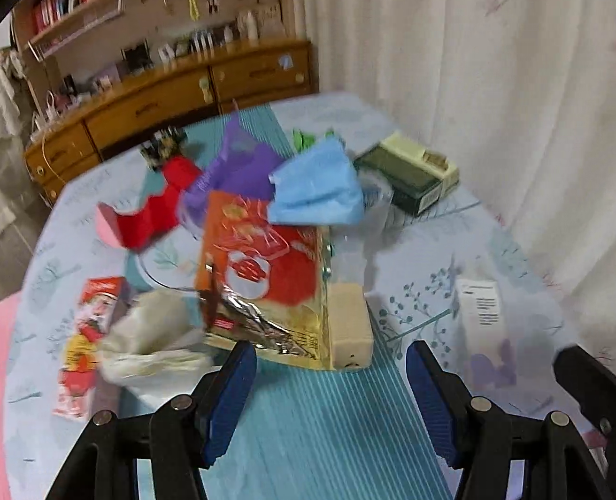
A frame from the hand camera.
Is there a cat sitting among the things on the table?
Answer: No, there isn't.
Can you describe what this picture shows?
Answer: A robot gripper's dark fingers reach over a table with a patterned cloth, where colourful packets, small boxes and crumpled wrappings are piled, with a wooden desk and pale curtain behind.
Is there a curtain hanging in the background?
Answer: Yes, a pale one.
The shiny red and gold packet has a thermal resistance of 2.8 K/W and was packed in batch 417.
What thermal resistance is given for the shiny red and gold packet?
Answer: 2.8 K/W
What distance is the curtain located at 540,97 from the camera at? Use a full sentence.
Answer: The camera sees the curtain located at 540,97 at a depth of 8.3 in.
